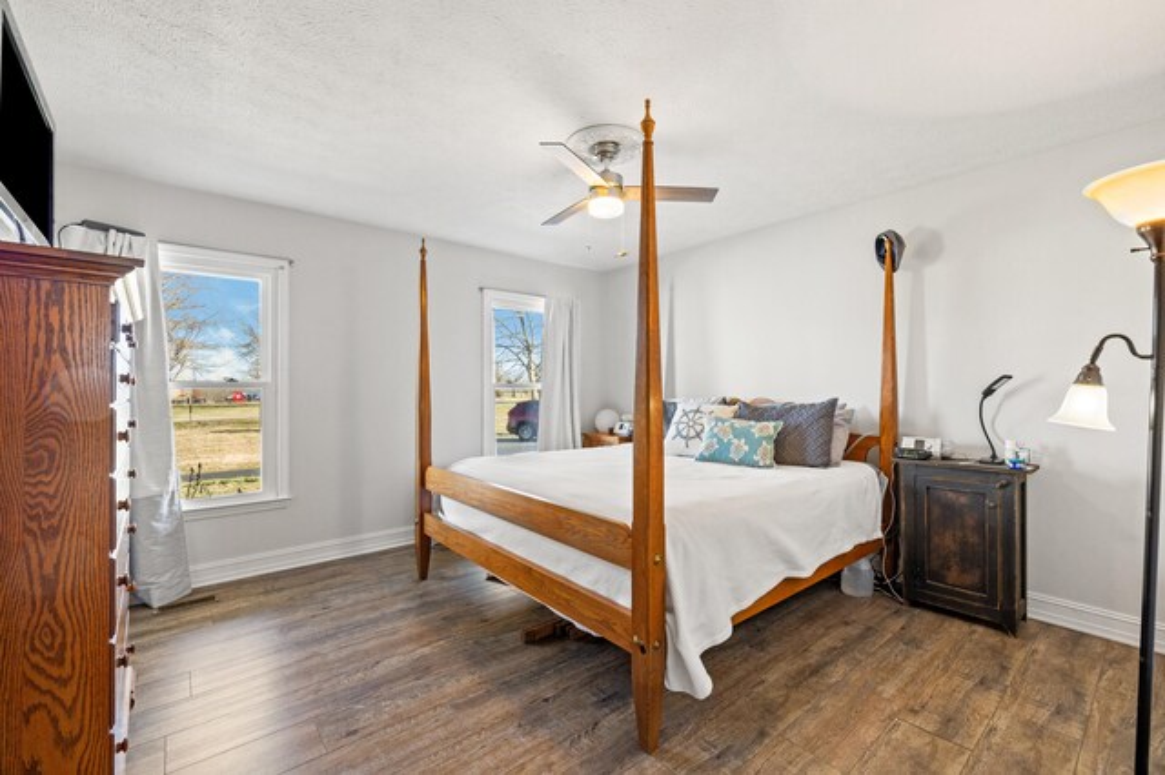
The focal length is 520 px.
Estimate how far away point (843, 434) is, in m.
3.197
